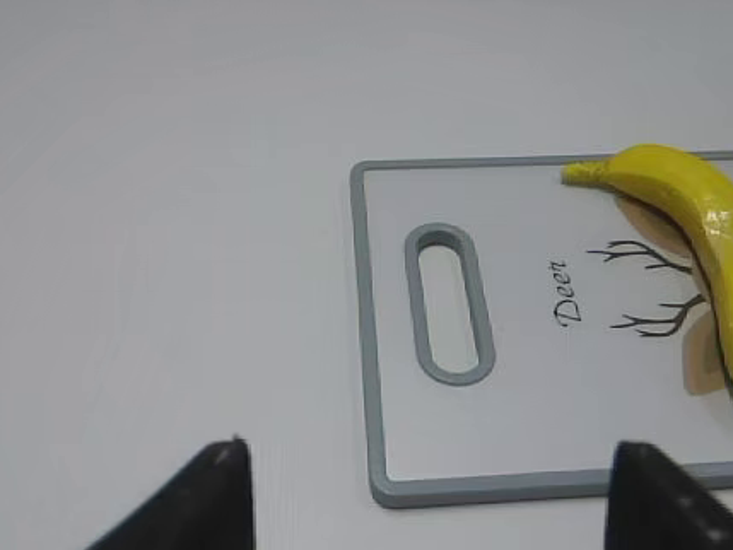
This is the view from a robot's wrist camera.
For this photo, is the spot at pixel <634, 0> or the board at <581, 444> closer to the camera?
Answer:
The board at <581, 444>.
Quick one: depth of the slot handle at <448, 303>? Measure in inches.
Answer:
Around 17.8 inches.
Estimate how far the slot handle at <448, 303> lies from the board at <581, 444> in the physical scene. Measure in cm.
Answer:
Around 10.7 centimeters.
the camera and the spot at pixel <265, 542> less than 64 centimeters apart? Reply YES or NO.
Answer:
YES.
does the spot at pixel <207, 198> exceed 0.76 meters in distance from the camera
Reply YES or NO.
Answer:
NO.
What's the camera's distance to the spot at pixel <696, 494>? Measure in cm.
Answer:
Around 9.8 centimeters.
